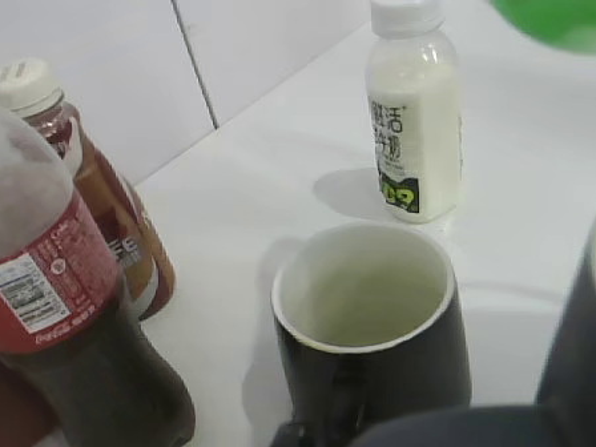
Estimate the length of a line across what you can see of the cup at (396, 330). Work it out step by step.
Actual size ~ 7.8 cm
Opposite edges: (282, 355), (460, 317)
Size in the image = sqrt((460 - 282)**2 + (355 - 317)**2) = 182 px
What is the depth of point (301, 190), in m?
0.486
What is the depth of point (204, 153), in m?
0.548
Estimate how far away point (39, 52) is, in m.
0.440
